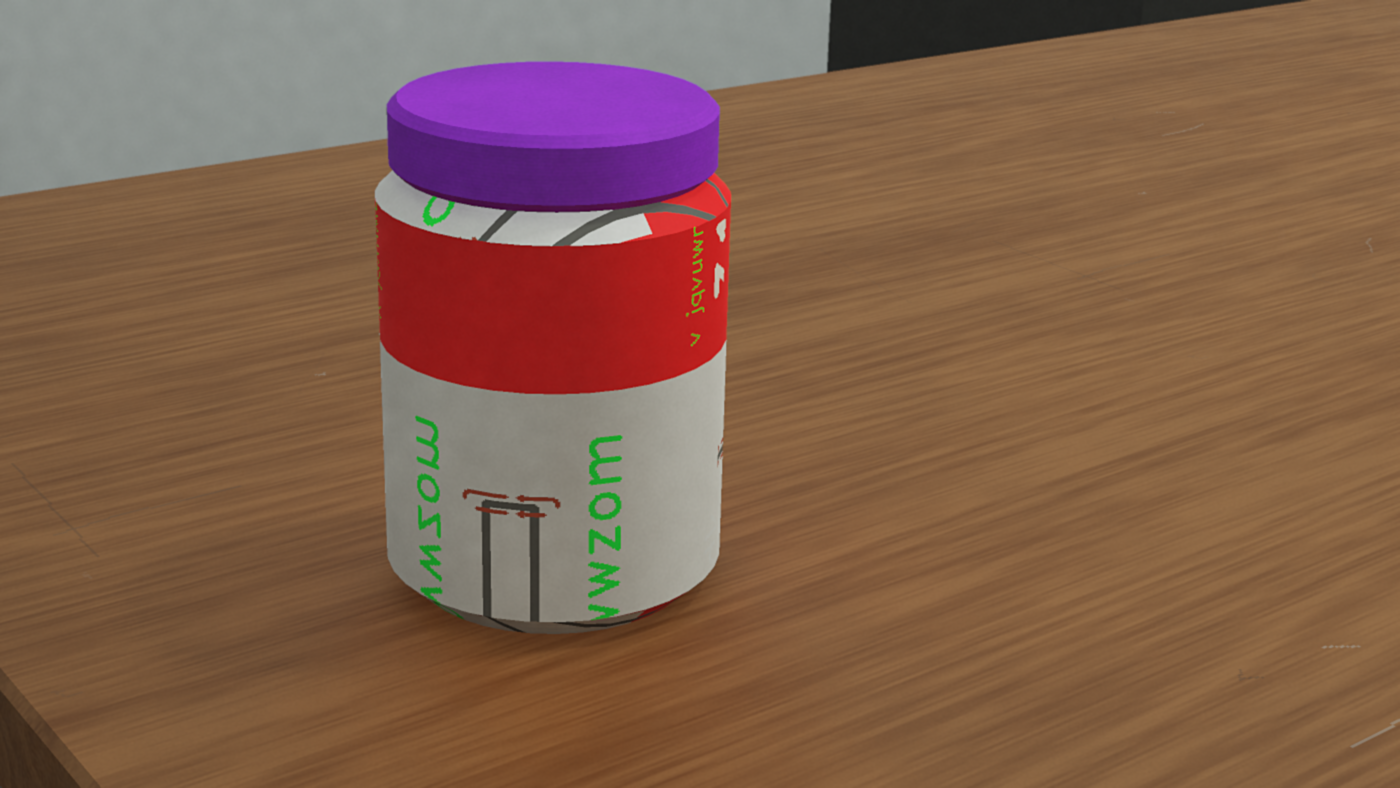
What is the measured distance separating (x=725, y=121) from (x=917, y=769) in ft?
1.59

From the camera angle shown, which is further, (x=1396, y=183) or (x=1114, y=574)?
(x=1396, y=183)

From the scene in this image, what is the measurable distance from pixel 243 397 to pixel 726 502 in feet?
0.46

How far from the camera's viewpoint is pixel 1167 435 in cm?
52.2

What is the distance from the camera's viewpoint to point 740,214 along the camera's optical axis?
2.285ft

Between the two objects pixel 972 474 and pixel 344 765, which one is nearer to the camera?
pixel 344 765

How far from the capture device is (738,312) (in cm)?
60.2

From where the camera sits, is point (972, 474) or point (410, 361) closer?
point (410, 361)

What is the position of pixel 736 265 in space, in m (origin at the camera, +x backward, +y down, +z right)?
(-0.644, -0.041, 0.012)

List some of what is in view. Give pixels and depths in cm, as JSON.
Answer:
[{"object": "jar", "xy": [552, 341], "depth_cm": 38.3}]

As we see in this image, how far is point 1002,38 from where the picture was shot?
84.58 inches

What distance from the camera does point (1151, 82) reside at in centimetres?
90.6

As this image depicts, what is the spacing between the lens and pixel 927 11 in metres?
2.23

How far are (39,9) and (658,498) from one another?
10.416 feet

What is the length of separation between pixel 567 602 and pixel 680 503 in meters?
0.03

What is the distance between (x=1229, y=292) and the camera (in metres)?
0.63

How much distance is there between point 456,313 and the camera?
386 mm

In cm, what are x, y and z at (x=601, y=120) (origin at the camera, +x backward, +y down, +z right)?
(-38.5, -5.3, -1.9)
